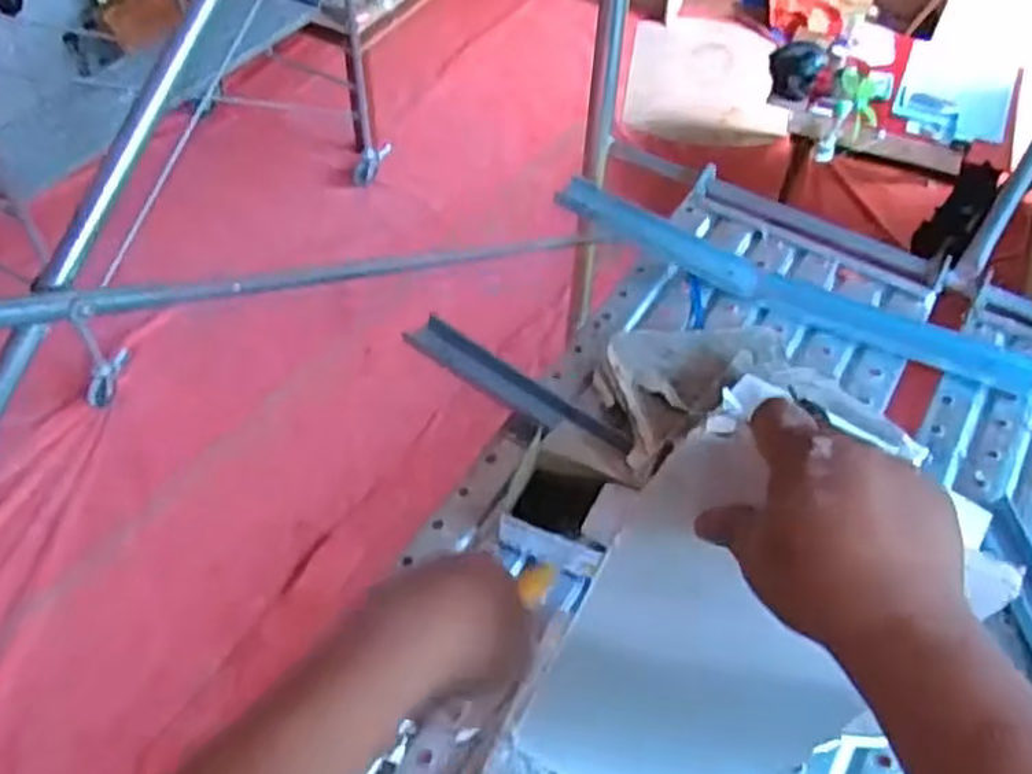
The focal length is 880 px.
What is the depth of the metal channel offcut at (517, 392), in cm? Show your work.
Edges: (418, 327), (622, 453)
True size ≈ 29.0 cm
Size in the image = sqrt((622 - 418)^2 + (453 - 327)^2) = 240 px
Distance from the camera = focal length * true size / size in the image = 880 * 29.0 / 240 = 106.3 cm
